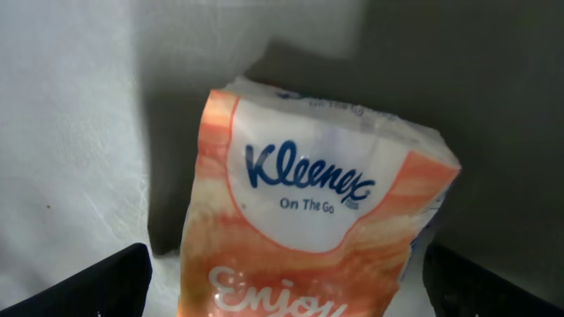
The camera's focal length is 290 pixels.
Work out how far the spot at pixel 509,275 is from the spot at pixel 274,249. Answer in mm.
80 mm
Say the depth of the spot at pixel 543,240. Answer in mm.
86 mm
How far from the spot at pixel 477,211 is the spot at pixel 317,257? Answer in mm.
52 mm
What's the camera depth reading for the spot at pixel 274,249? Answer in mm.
71 mm
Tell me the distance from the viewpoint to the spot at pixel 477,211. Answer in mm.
85 mm
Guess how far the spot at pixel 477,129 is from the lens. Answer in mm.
75 mm
